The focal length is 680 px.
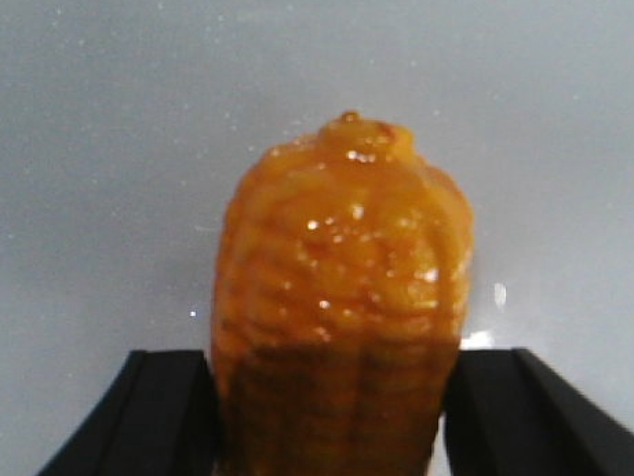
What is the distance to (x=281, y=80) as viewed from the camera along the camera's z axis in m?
0.132

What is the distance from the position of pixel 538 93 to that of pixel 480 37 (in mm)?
16

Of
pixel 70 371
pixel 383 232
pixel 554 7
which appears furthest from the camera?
pixel 70 371

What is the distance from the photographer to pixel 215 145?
5.34 inches

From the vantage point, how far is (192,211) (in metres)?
0.139

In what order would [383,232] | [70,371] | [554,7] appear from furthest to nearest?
[70,371] > [554,7] > [383,232]

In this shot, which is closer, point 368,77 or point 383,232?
point 383,232

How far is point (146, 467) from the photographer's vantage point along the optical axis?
8.5 centimetres

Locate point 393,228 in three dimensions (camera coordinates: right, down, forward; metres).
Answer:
(0.011, -0.001, 0.095)

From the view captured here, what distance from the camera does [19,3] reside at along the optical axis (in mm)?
129

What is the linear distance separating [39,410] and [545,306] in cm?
11.2

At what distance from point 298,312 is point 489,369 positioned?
33mm

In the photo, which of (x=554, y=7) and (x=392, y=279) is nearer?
(x=392, y=279)

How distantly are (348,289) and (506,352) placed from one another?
0.033 metres

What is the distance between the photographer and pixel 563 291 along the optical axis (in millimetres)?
143

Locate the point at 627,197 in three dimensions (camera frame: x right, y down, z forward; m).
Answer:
(0.063, -0.008, 0.138)

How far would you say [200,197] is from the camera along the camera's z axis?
0.139 meters

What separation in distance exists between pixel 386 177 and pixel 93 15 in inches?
2.79

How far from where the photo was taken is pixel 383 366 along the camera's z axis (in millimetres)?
100

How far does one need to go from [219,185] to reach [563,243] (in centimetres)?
7.2

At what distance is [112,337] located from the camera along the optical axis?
0.147 meters

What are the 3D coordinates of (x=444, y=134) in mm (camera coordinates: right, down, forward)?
(25, -21, 135)

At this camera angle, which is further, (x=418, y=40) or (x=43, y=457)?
(x=43, y=457)
